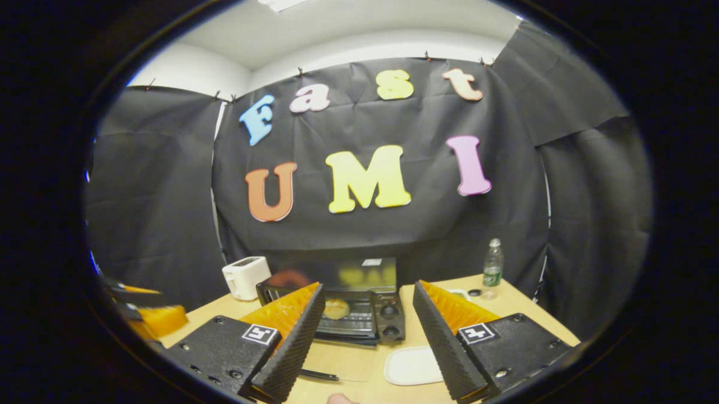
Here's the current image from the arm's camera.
From this vantage point, how far off is the oven seen at (355, 307)?
460 millimeters.
The spot at pixel (480, 170) — depth?
706 millimeters.
Give me the range from the camera to the spot at pixel (272, 112).
921 millimeters.
